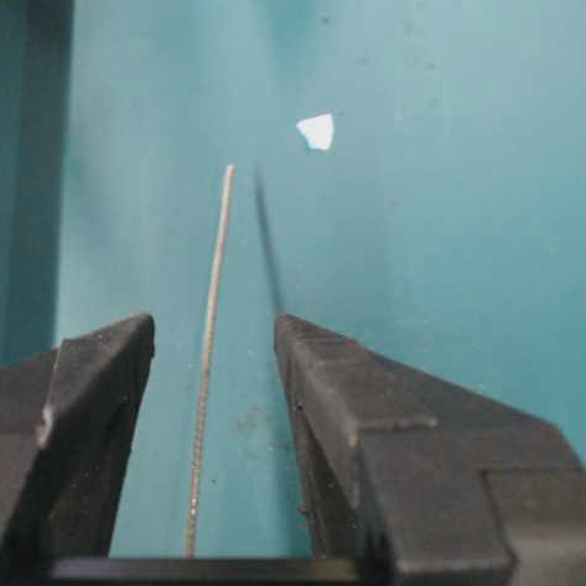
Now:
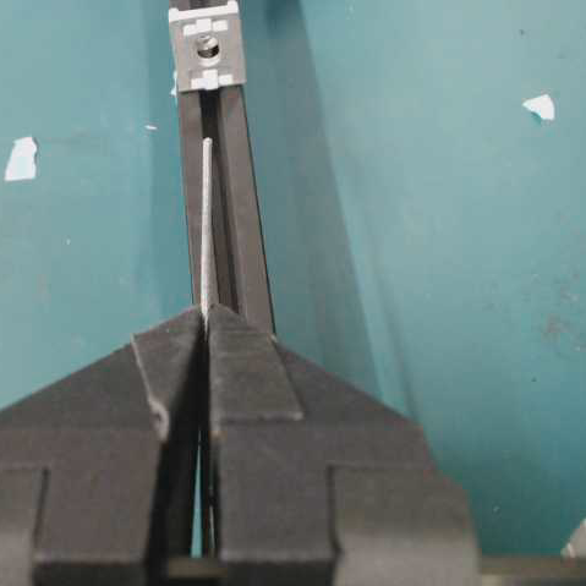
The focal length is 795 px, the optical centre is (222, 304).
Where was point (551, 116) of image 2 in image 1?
[325, 145]
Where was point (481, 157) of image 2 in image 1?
[231, 192]
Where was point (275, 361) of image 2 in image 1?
on the gripper
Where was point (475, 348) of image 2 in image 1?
[162, 436]
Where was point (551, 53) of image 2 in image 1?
[351, 55]
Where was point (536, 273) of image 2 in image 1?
[252, 352]
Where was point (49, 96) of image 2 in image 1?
out of view
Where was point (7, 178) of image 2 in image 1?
out of view
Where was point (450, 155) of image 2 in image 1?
[198, 186]
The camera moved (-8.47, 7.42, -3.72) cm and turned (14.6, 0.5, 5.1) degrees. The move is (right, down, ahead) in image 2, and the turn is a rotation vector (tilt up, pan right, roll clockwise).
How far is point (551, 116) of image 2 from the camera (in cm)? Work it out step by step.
Same point in image 1: (325, 145)
Lens distortion: small
Corrected for the turn = (325, 145) rotated by (-14.6, -0.5, -5.1) degrees = (311, 341)
Parallax in x = 311 - 551 = -240 px
Pixels from centre = 311 - 222 = 89 px
Depth = (focal length * move right - pixels from centre * move ahead) / parallax = (795 * (-8.47) - 89 * (-3.72)) / (-240) = (-6733.65 - (-331.08)) / (-240) = -6402.57 / (-240) = 26.7 cm
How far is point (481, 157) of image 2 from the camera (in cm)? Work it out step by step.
Same point in image 1: (231, 192)
Lens distortion: small
Corrected for the turn = (231, 192) rotated by (-14.6, -0.5, -5.1) degrees = (223, 395)
Parallax in x = 223 - 481 = -258 px
Pixels from centre = 223 - 222 = 1 px
Depth = (focal length * move right - pixels from centre * move ahead) / parallax = (795 * (-8.47) - 1 * (-3.72)) / (-258) = (-6733.65 - (-3.72)) / (-258) = -6729.93 / (-258) = 26.1 cm
